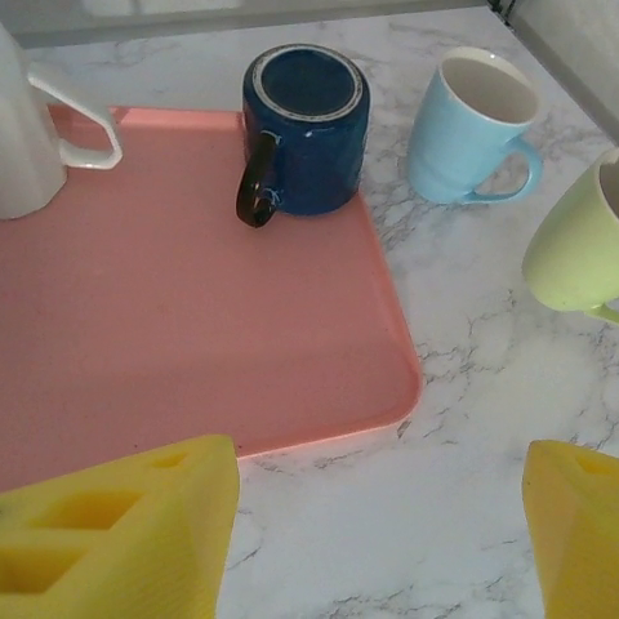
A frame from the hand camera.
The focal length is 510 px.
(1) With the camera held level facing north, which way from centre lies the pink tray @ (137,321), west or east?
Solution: west
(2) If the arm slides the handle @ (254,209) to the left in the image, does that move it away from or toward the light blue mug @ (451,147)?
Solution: away from
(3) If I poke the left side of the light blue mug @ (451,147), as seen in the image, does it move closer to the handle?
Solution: no
